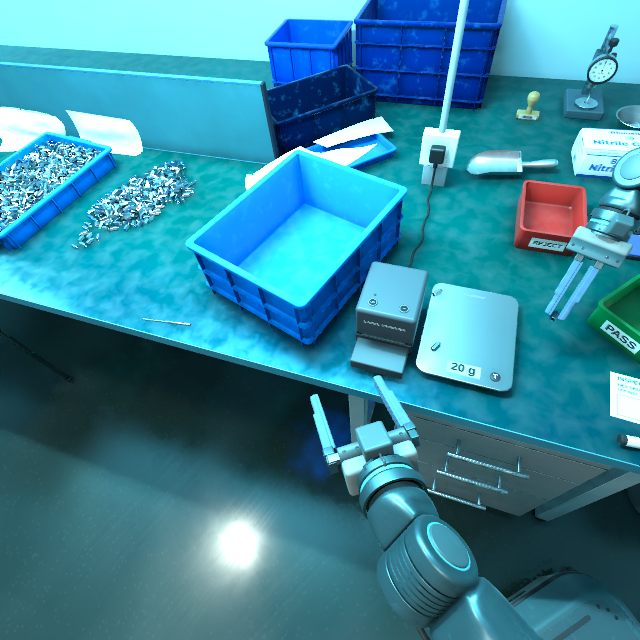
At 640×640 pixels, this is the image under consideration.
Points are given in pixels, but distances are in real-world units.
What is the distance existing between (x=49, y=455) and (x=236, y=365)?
762 mm

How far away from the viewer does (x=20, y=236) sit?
1047 mm

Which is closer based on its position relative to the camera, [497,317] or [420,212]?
[497,317]

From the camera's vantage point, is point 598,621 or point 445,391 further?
point 598,621

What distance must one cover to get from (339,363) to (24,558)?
1337 mm

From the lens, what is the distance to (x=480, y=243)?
36.39 inches

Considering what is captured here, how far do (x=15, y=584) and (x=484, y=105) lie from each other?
212.7 centimetres

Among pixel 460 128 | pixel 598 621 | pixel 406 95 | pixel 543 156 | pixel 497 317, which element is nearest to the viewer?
pixel 497 317

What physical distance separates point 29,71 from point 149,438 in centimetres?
125.0

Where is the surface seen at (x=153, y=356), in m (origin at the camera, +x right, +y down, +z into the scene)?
(-0.719, 0.158, 1.721)

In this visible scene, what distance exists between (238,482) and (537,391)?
105.2cm

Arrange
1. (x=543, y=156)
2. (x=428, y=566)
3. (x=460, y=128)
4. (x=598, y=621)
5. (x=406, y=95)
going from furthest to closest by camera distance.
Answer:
(x=406, y=95) > (x=460, y=128) > (x=543, y=156) > (x=598, y=621) > (x=428, y=566)

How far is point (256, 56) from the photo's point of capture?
1618 mm

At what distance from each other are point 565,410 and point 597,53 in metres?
1.051

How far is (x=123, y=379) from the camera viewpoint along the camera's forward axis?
1668 millimetres

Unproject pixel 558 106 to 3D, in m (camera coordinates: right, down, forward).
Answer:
(0.731, -0.654, 1.222)

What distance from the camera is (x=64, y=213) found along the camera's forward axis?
3.684 feet

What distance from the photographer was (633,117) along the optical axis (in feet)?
3.723

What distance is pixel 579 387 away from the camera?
707 mm

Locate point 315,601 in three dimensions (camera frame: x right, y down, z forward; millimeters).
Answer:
(-13, 831, 1176)

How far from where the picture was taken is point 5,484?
145.5cm

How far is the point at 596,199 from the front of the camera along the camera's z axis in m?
0.975

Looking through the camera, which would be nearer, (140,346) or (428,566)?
(428,566)
